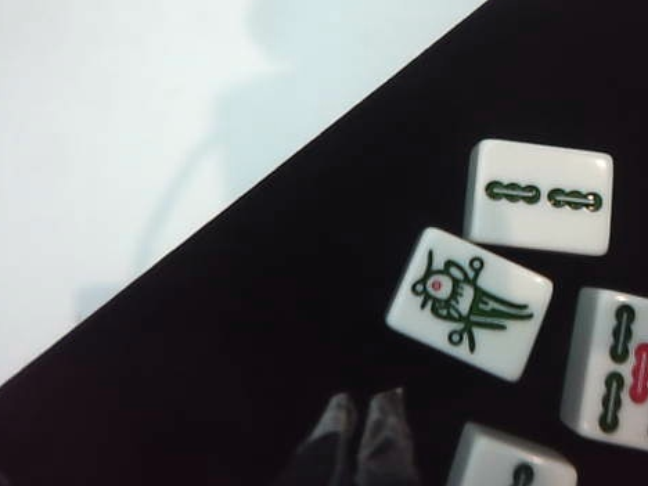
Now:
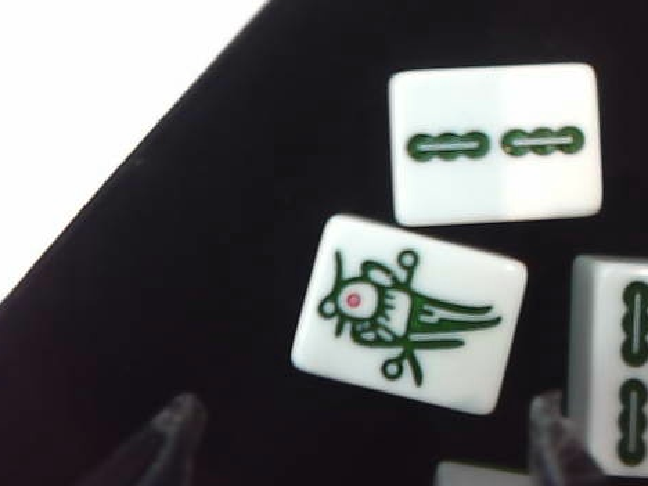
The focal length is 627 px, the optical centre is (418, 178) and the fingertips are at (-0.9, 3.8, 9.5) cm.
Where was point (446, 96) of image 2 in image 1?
[516, 159]
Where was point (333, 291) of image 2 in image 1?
[423, 277]
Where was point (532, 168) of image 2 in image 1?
[566, 216]
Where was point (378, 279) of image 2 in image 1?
[454, 274]
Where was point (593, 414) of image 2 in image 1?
[585, 393]
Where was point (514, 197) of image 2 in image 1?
[551, 234]
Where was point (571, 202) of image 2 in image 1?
[588, 244]
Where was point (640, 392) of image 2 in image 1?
[619, 382]
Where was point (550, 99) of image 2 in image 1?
[583, 172]
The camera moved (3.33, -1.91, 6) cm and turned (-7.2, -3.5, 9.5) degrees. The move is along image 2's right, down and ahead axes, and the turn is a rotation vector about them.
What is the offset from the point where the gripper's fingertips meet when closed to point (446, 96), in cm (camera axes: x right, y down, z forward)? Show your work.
In image 1: (516, 159)
Lens distortion: small
Without the rotation = (516, 159) rotated by (7.2, 3.5, -9.5) degrees = (546, 59)
Disparity in x = 546 - 446 = 100 px
Pixels from centre = 546 - 418 = 128 px
Depth = (focal length × move right - pixels from centre × move ahead) / disparity = (627 × 3.33 - 128 × 6) / 100 = (2087.91 - 768) / 100 = 1319.91 / 100 = 13.2 cm
Right of the camera = (x - centre x) × depth / focal length = (446 - 418) × 13.2 / 627 = 0.6 cm
Down from the camera = (y - centre y) × depth / focal length = (96 - 178) × 13.2 / 627 = -1.7 cm
From the fingertips = (right, down, depth) - fingertips = (0.6, -1.7, 13.2) - (-0.9, 3.8, 9.5) = (1.5, -5.5, 3.7) cm
Between the fingers? no
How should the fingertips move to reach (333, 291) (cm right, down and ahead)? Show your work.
In image 1: (423, 277)
Lens distortion: small
Without the rotation = (423, 277) rotated by (7.2, 3.5, -9.5) degrees = (471, 193)
Disparity in x = 471 - 333 = 138 px
Pixels from centre = 471 - 418 = 53 px
Depth = (focal length × move right - pixels from centre × move ahead) / disparity = (627 × 3.33 - 53 × 6) / 138 = (2087.91 - 318) / 138 = 1769.91 / 138 = 12.8 cm
Right of the camera = (x - centre x) × depth / focal length = (333 - 418) × 12.8 / 627 = -1.7 cm
Down from the camera = (y - centre y) × depth / focal length = (291 - 178) × 12.8 / 627 = 2.3 cm
From the fingertips = (right, down, depth) - fingertips = (-1.7, 2.3, 12.8) - (-0.9, 3.8, 9.5) = (-0.8, -1.5, 3.3) cm
Between the fingers? no
